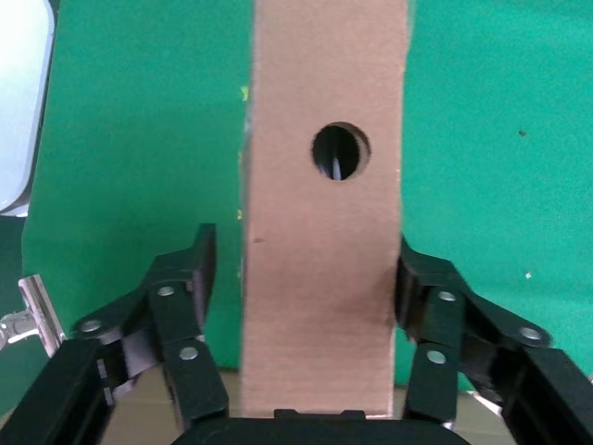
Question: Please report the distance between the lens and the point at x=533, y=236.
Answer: 40.6cm

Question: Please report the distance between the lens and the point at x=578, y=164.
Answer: 41.0cm

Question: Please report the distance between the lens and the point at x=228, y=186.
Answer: 38.4cm

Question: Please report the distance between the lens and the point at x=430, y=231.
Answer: 39.8cm

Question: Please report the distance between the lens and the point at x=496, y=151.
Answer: 40.3cm

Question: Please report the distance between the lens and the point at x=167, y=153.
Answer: 38.0cm

